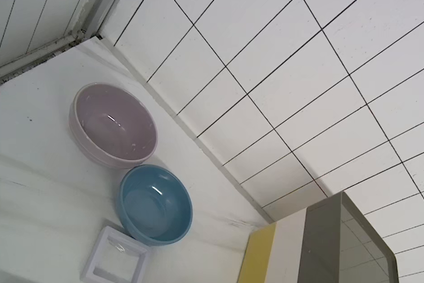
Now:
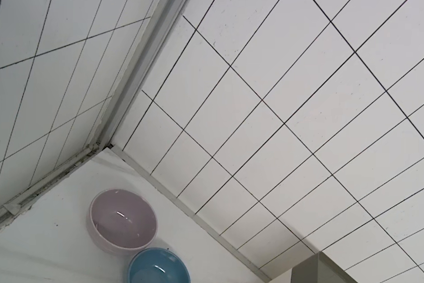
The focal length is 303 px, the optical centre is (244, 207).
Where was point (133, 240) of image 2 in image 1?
[127, 151]
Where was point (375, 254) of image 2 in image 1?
[394, 203]
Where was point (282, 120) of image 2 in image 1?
[320, 25]
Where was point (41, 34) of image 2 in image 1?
out of view
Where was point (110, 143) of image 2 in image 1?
[99, 34]
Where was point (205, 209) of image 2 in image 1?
[209, 132]
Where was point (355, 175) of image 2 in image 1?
[394, 108]
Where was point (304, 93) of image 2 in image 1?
out of view
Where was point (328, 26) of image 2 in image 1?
out of view
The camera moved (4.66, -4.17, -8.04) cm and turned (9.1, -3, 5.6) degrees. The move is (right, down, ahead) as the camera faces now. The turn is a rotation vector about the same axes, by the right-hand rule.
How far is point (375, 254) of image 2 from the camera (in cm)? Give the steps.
Same point in image 1: (394, 203)
Lens distortion: small
Without the rotation = (394, 203) rotated by (-9.1, 3, -5.6) degrees = (417, 236)
Disparity in x = 417 - 375 = 42 px
Pixels from centre = 417 - 244 = 173 px
Depth = (focal length * move right - pixels from centre * move ahead) / disparity = (303 * 4.66 - 173 * (-8.04)) / 42 = (1411.98 - (-1390.92)) / 42 = 2802.9 / 42 = 66.7 cm
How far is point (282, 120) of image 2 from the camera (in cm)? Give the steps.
Same point in image 1: (320, 25)
Lens distortion: small, but non-square pixels can throw off triangulation
Estimated depth ~ 57.0 cm
